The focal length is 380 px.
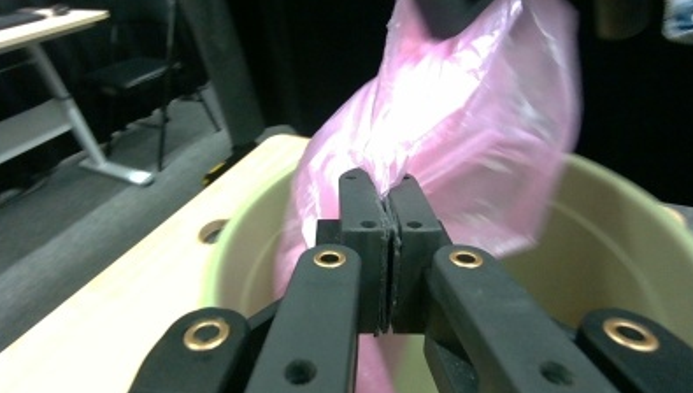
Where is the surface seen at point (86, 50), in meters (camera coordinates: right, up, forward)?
(-1.316, 0.743, 1.902)

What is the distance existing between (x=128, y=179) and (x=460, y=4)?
6.357ft

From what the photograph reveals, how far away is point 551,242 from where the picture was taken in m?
0.237

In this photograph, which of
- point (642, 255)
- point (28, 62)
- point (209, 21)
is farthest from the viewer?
point (28, 62)

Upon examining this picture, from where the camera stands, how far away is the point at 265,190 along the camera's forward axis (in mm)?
219

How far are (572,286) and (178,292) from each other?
1.247ft

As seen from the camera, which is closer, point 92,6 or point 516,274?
point 516,274

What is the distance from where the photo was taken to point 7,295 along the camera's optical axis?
4.282 ft

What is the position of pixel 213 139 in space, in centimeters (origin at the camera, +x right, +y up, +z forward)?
(-72.0, 30.8, 204.9)

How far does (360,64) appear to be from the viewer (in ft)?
4.075

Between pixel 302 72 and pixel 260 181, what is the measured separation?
35.75 inches

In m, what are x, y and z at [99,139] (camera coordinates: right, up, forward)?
(-1.336, 0.308, 2.033)

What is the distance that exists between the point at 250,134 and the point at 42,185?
3.683ft

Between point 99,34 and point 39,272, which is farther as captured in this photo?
point 99,34

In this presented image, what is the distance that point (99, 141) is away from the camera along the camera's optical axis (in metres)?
2.036

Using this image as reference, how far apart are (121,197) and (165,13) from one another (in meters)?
0.961

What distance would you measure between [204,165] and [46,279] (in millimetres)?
780

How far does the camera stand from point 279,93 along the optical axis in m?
1.501

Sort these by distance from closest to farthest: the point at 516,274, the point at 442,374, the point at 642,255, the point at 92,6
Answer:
the point at 442,374 < the point at 642,255 < the point at 516,274 < the point at 92,6

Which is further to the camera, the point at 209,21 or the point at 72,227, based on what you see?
the point at 72,227

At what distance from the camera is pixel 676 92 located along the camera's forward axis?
2.783 ft

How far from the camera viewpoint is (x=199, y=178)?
1775 millimetres

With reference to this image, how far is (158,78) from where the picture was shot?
173.9 centimetres
